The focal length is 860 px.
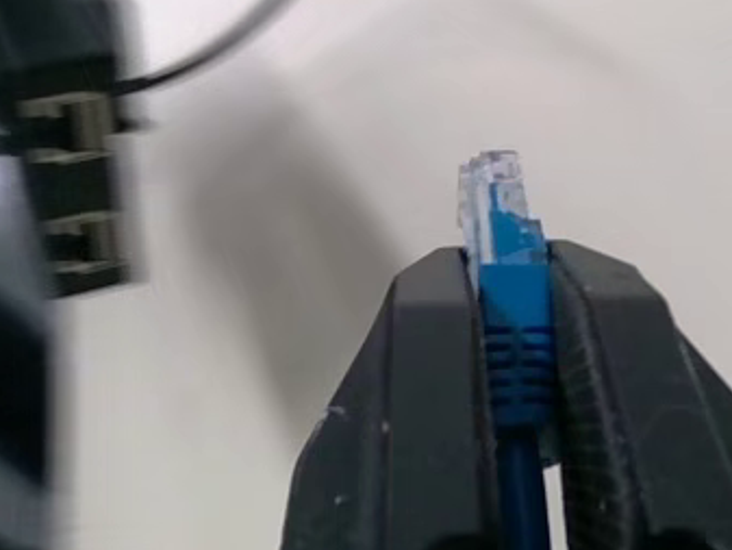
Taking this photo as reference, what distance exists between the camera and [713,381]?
0.070 meters

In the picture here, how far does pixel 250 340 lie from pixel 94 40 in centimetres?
11.6

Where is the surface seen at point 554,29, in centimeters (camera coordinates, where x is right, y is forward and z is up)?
(6.3, 27.5, 8.1)

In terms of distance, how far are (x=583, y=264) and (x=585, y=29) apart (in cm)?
20.4

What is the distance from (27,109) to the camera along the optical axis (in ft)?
0.521

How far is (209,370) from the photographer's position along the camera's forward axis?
25.9 centimetres

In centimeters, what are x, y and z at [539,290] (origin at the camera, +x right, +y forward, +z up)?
(1.8, 8.7, -0.1)

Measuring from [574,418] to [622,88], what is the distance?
0.624 ft

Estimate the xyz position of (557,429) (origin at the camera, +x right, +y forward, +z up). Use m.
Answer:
(0.018, 0.083, -0.015)

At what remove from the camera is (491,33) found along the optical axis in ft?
0.947

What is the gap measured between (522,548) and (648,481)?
0.020 meters

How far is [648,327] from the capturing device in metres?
0.074

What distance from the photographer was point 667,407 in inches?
2.63

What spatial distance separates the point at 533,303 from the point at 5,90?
4.46 inches

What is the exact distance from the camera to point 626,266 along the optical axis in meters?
0.086

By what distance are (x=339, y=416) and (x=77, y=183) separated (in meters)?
0.117

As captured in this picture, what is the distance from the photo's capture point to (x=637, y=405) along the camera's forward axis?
67 mm

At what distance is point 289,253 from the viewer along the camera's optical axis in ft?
0.881
